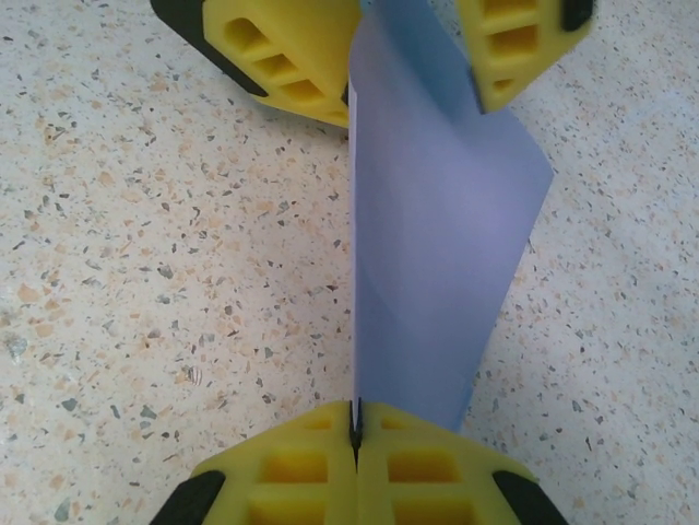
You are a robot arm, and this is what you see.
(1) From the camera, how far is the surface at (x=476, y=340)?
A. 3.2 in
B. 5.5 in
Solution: B. 5.5 in
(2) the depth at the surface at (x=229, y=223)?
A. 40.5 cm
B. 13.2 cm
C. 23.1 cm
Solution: B. 13.2 cm
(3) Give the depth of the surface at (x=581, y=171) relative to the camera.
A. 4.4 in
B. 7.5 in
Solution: B. 7.5 in
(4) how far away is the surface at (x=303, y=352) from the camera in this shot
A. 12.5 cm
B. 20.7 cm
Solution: A. 12.5 cm
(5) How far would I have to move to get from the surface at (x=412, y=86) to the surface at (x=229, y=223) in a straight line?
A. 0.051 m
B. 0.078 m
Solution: B. 0.078 m
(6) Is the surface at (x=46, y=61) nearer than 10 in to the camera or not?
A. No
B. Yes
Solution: B. Yes
